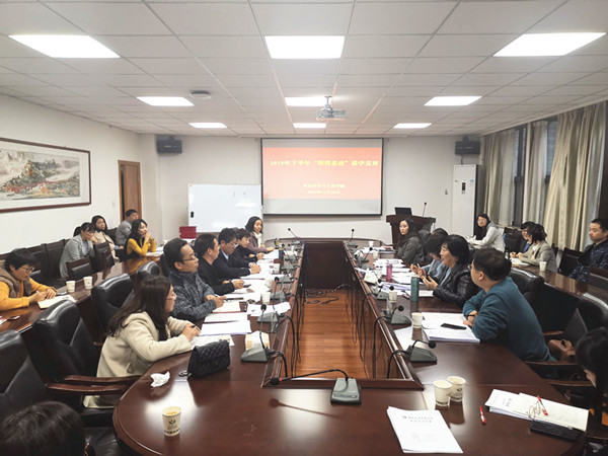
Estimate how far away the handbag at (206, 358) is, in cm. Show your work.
Opposite edges: (188, 361), (230, 360)
Real span parallel to the image plane ≈ 21.2 cm
Apparent span = √((230 - 188)² + (361 - 360)²) = 42 px
Focal length ≈ 470 px
Depth = focal length × real span / apparent span = 470 × 21.2 / 42 = 237.2 cm
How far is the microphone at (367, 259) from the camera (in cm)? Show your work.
Opposite edges: (368, 247), (368, 269)
Real span parallel to the image plane ≈ 24.2 cm
Apparent span = 269 - 247 = 22 px
Depth = focal length × real span / apparent span = 470 × 24.2 / 22 = 517.0 cm
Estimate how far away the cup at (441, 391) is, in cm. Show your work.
Opposite edges: (442, 379), (442, 407)
Real span parallel to the image plane ≈ 11.5 cm
Apparent span = 407 - 379 = 28 px
Depth = focal length × real span / apparent span = 470 × 11.5 / 28 = 193.0 cm
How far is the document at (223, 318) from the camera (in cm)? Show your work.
Opposite edges: (205, 318), (247, 317)
Real span parallel to the image plane ≈ 28.2 cm
Apparent span = √((247 - 205)² + (318 - 317)²) = 42 px
Depth = focal length × real span / apparent span = 470 × 28.2 / 42 = 315.6 cm
